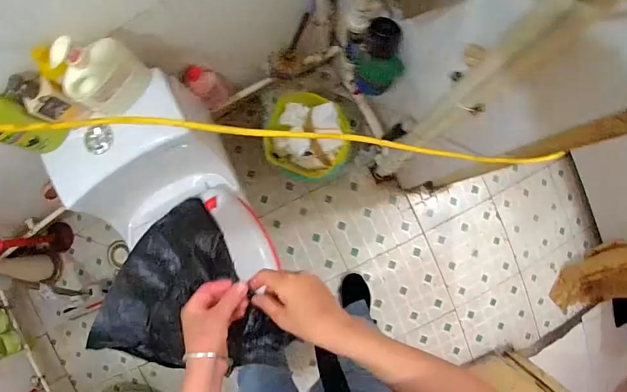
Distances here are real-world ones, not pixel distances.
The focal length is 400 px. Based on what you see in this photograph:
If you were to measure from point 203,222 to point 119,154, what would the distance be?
369 millimetres

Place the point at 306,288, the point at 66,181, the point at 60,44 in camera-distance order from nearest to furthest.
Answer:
the point at 306,288, the point at 60,44, the point at 66,181

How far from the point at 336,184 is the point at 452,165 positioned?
16.04 inches

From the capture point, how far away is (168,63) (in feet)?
2.888

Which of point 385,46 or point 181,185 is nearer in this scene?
point 385,46

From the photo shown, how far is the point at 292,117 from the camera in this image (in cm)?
113.2

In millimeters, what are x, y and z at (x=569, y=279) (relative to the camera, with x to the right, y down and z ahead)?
(1064, 280, 1360)

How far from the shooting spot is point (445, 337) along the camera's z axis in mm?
1332

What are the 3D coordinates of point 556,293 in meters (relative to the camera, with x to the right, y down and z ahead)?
(1.000, 0.337, 1.359)

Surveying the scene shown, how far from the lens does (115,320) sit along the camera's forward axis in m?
0.552

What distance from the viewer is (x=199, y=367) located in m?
0.404

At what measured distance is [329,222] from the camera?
1.367m

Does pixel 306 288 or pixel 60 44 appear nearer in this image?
pixel 306 288

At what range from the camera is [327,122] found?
1122 mm

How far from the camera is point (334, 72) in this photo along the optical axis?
4.617 ft

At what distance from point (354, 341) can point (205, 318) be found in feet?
0.592

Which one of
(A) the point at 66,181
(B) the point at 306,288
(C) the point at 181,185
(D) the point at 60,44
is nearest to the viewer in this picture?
(B) the point at 306,288

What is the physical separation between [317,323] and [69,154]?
0.671 metres

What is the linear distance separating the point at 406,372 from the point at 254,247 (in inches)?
24.26

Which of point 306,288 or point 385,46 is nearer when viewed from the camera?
point 306,288

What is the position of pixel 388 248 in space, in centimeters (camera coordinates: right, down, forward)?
(26.1, 17.3, 135.5)

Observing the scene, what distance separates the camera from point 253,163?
1391 millimetres

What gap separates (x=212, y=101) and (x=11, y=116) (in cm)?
58.5
